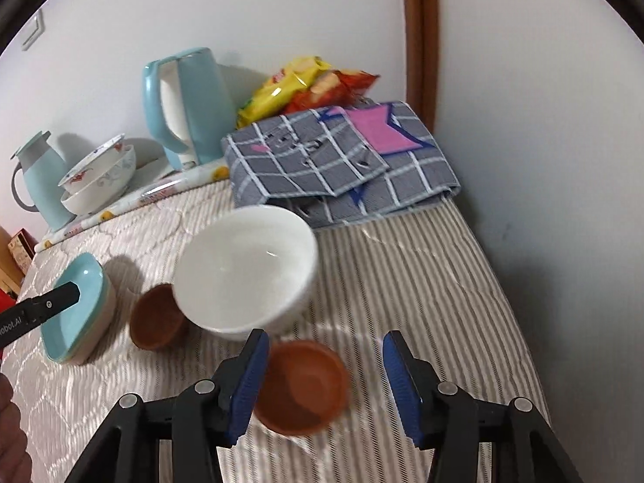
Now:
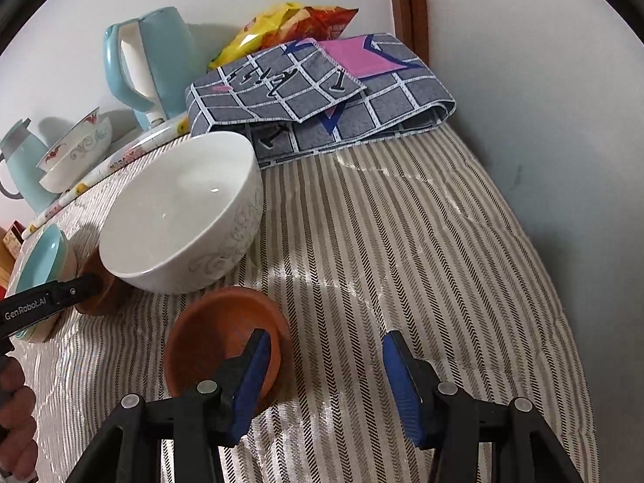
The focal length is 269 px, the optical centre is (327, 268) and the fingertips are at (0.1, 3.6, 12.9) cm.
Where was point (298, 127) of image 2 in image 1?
[331, 198]
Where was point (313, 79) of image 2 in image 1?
[342, 151]
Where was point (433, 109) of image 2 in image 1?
[441, 192]
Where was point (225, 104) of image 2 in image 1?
[269, 170]
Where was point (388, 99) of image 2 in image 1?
[405, 178]
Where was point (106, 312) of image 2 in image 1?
[168, 348]
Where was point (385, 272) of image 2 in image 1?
[402, 328]
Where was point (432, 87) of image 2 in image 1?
[441, 171]
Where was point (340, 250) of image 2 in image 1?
[370, 309]
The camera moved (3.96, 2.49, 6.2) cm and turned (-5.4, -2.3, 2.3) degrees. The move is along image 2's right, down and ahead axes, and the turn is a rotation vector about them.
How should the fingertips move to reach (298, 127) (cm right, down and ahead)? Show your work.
In image 1: (331, 198)
Lens distortion: too large to triangulate
Depth by eye ≈ 22.9 cm
Right of the camera ≈ -2.8 cm
Down from the camera ≈ -13.4 cm
Offset = (right, down, depth) − fingertips = (-2.8, -13.4, 22.9) − (0.1, 3.6, 12.9) = (-2.9, -17.0, 10.0) cm
Would closing now pinch that exact spot? no
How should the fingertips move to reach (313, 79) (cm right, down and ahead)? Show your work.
In image 1: (342, 151)
Lens distortion: too large to triangulate
Depth by eye ≈ 23.1 cm
Right of the camera ≈ -1.5 cm
Down from the camera ≈ -19.7 cm
Offset = (right, down, depth) − fingertips = (-1.5, -19.7, 23.1) − (0.1, 3.6, 12.9) = (-1.6, -23.3, 10.2) cm
Would closing now pinch that exact spot? no
